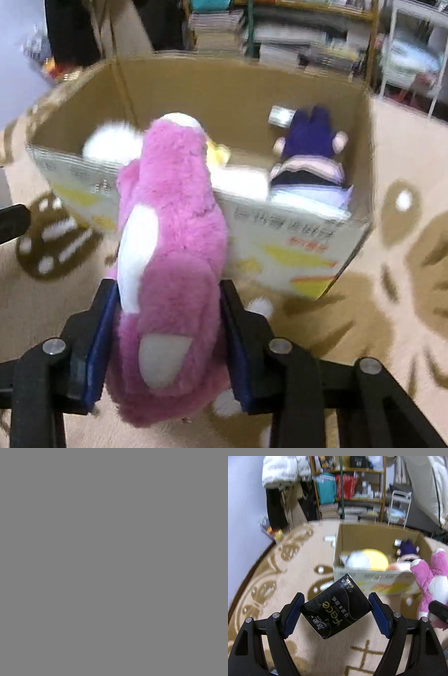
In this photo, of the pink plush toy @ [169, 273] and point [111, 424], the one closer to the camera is the pink plush toy @ [169, 273].
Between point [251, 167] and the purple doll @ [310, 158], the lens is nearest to the purple doll @ [310, 158].
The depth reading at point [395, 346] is 204mm.
